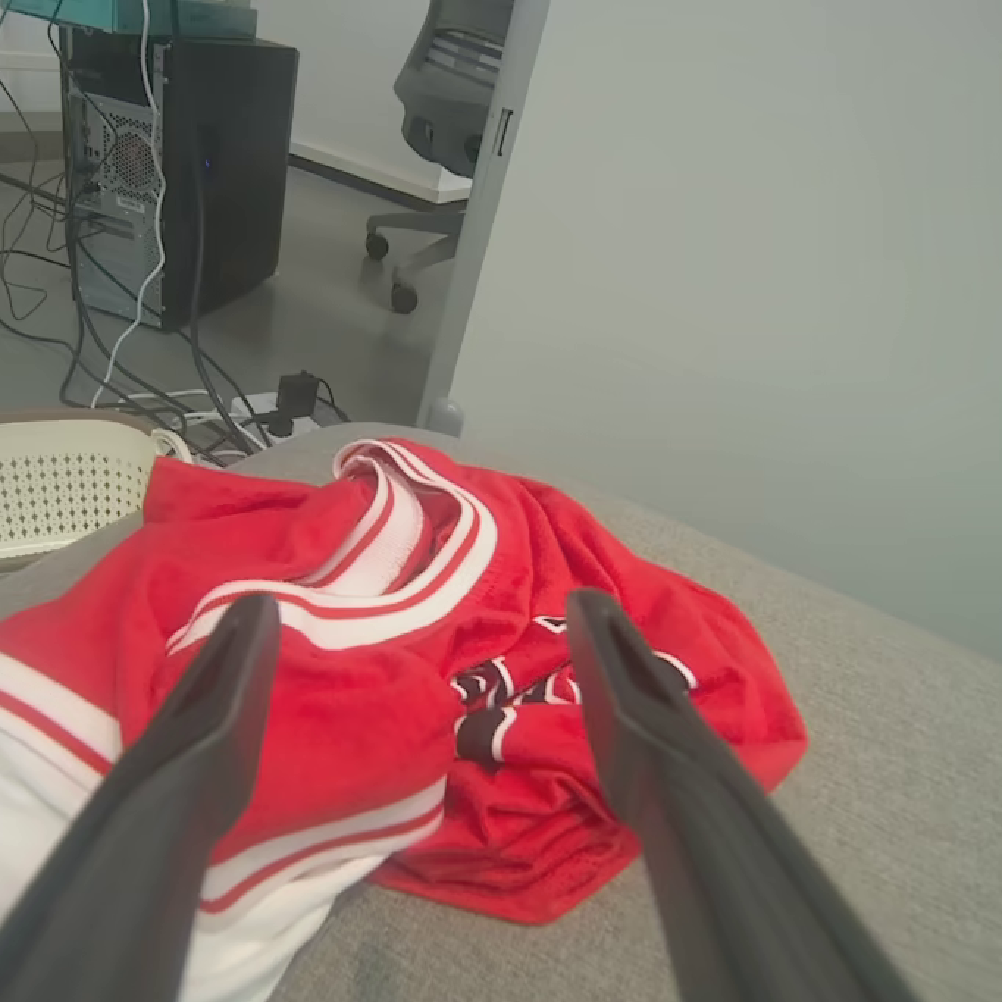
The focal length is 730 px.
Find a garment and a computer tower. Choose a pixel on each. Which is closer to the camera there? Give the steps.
Garment: pixel (417, 560), depth ≈ 23.3 cm
Computer tower: pixel (222, 127), depth ≈ 121.0 cm
Compare the depths: 23.3 < 121.0
Answer: garment
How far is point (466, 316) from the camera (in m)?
0.698
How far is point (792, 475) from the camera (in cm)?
61.3
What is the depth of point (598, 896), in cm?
18.6
